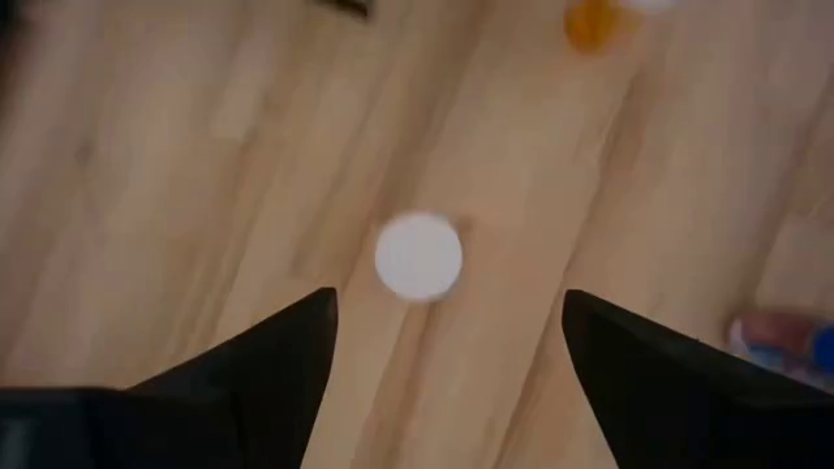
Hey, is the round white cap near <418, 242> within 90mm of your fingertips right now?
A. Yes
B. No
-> B
